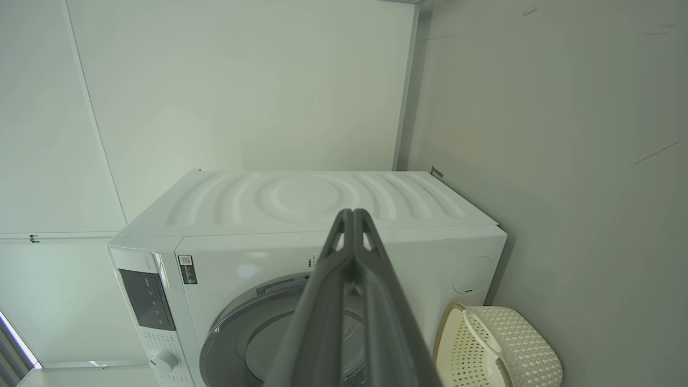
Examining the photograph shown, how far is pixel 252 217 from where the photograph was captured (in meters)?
0.64

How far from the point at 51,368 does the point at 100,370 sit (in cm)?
24.2

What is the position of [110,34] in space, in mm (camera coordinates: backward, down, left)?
(-832, -596, 764)

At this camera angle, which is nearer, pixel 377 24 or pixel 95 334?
pixel 377 24

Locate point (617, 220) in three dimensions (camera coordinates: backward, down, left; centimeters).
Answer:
(-37.7, 0.8, -40.6)

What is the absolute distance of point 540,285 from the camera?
0.50 m

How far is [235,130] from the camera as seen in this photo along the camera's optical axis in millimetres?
998

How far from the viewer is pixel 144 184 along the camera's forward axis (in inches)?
40.38

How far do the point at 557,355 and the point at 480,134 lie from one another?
521 millimetres

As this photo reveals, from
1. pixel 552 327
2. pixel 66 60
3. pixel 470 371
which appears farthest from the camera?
pixel 66 60

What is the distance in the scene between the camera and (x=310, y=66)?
0.95 m

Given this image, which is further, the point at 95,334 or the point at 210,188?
the point at 95,334

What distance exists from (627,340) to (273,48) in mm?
1140

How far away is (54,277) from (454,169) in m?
1.68

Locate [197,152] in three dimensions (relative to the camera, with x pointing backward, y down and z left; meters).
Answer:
(-1.010, -0.239, 0.558)

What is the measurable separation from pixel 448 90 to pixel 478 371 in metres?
0.81

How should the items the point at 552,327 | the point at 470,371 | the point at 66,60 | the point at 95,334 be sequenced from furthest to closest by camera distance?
the point at 95,334
the point at 66,60
the point at 470,371
the point at 552,327

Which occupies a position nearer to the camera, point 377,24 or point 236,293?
point 236,293

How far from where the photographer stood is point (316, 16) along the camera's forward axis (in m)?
0.89

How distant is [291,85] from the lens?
3.165 ft

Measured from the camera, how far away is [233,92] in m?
0.95

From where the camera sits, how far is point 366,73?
984 mm

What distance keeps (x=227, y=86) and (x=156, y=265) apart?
69.3 centimetres
